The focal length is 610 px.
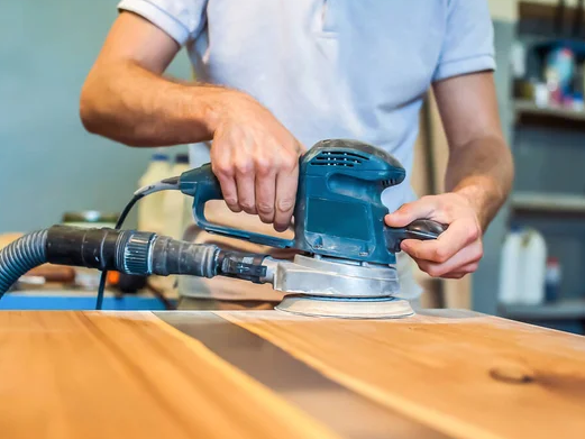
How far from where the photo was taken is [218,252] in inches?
27.8

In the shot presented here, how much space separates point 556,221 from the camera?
258 centimetres

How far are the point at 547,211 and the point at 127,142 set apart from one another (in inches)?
83.3

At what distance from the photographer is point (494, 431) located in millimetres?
331

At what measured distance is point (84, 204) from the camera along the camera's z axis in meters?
1.99

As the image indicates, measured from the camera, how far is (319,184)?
674 mm

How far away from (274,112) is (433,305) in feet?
2.51

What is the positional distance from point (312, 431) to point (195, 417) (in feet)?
0.21

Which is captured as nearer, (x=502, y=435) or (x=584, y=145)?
(x=502, y=435)

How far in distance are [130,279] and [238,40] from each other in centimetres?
58

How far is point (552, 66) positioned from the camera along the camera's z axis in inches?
90.9

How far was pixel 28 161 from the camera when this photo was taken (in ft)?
6.40

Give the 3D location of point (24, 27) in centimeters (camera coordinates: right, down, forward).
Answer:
(-86, -62, 193)

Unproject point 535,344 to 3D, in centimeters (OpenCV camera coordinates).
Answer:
(23, 12, 57)

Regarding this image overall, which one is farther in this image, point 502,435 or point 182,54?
point 182,54

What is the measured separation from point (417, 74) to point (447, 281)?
65cm

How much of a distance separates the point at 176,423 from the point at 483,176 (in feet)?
2.51

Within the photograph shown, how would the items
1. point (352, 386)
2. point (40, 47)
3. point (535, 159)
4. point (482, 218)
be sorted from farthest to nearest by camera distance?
point (535, 159) → point (40, 47) → point (482, 218) → point (352, 386)

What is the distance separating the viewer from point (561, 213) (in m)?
2.59

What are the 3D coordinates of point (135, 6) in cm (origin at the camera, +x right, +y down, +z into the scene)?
(-23, -31, 89)

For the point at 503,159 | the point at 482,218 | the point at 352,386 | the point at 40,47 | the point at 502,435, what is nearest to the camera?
the point at 502,435

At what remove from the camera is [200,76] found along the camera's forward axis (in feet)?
3.38

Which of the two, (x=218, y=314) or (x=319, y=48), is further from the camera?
(x=319, y=48)
